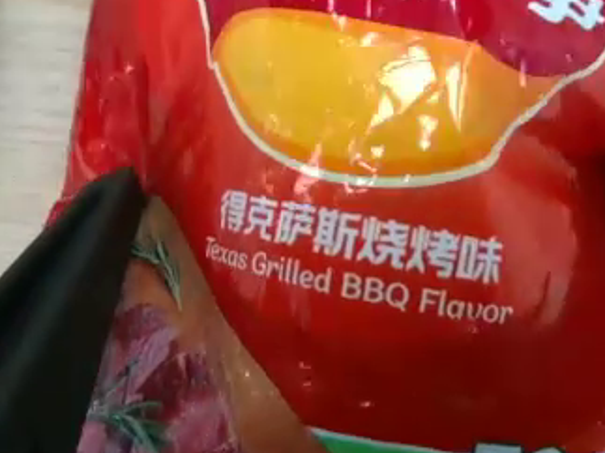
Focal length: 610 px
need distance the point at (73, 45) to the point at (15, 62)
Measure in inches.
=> 0.6 inches.
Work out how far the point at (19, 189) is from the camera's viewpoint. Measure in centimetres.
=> 16.4 centimetres.
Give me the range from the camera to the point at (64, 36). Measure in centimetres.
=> 16.7 centimetres.
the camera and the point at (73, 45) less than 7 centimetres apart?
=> No.
